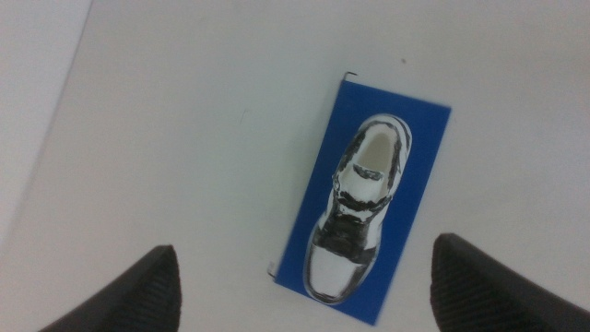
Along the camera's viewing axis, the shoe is 31.5 cm out.
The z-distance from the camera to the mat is 35.7 cm.
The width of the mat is 9.7 cm.
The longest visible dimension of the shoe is 17.1 cm.
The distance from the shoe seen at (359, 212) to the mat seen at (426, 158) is 8.7 cm.
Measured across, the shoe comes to 4.5 cm.
